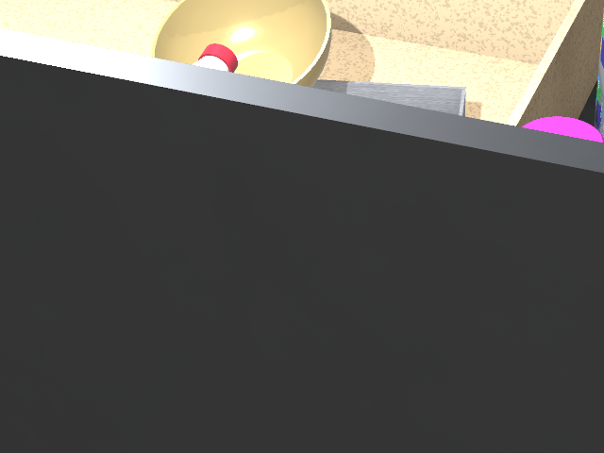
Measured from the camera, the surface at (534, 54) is 1.58 metres away.
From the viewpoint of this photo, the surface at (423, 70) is 1.58 metres away.
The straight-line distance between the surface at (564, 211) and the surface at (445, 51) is 0.95 metres.
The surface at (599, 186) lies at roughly 0.66 metres from the camera.
